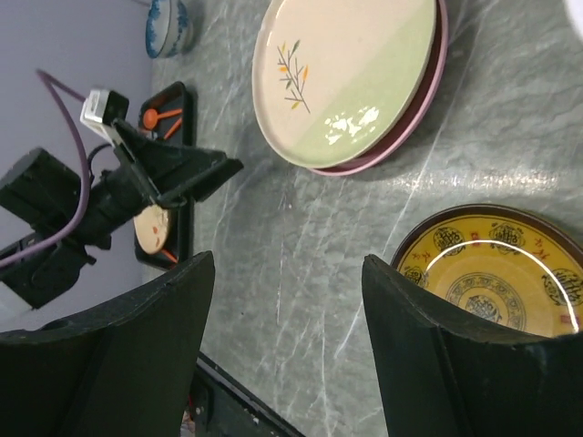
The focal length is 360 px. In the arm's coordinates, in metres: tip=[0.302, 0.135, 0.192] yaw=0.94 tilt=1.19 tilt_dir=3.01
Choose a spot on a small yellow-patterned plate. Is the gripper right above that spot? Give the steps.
Small yellow-patterned plate: pixel (492, 278)
Going straight down, the gripper lands at: (471, 254)
Offset right in the picture ≈ 0.015 m
Offset up in the picture ≈ -0.017 m
Picture right, in the arm's axes = (cos(yaw), sin(yaw)) = (cos(0.94), sin(0.94)) = (0.590, 0.808)
Picture up, in the arm's axes = (-sin(yaw), cos(yaw)) = (-0.808, 0.590)
Move = offset right × picture right + offset up × picture up = 0.015 × (0.590, 0.808) + (-0.017) × (-0.808, 0.590) = (0.023, 0.002) m
Target = tip + move = (0.302, 0.135) + (0.023, 0.002) = (0.325, 0.137) m
Length of the move = √(0.023² + 0.002²) = 0.023 m
Lined up (within 0.02 m)? 0.023 ≥ 0.02, so no
